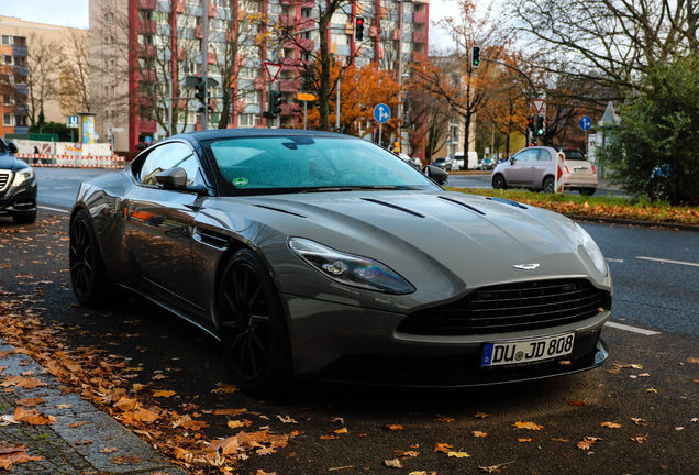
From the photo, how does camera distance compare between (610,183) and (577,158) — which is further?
(577,158)

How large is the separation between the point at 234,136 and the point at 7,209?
8.56m

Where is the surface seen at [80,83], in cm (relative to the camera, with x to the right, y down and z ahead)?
(-2520, -1448, 7294)

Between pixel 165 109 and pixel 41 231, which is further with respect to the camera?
pixel 165 109

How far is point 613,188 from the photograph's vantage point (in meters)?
19.5

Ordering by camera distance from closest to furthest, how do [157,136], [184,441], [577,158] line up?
1. [184,441]
2. [577,158]
3. [157,136]

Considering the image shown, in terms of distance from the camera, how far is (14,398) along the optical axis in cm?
354

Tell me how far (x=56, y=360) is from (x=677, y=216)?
42.9 ft

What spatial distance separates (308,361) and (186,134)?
241 centimetres

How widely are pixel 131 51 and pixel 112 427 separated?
2156 inches

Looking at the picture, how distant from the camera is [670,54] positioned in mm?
19375

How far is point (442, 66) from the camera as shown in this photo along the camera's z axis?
68.1m

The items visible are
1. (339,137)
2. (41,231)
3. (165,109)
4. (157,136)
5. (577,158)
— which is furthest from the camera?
(157,136)

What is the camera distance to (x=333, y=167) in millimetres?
4965

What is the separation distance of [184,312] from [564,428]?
2.37 m

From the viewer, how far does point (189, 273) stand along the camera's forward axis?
456 cm

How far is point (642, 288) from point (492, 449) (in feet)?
15.6

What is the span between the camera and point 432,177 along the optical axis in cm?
562

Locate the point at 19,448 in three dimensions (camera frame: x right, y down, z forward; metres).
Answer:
(-1.24, 0.79, 2.93)

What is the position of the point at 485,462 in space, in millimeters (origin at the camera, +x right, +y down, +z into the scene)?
(549, 910, 3148)

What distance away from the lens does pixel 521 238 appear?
3898 mm

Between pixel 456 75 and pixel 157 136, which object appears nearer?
pixel 456 75

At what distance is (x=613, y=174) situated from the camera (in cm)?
1775
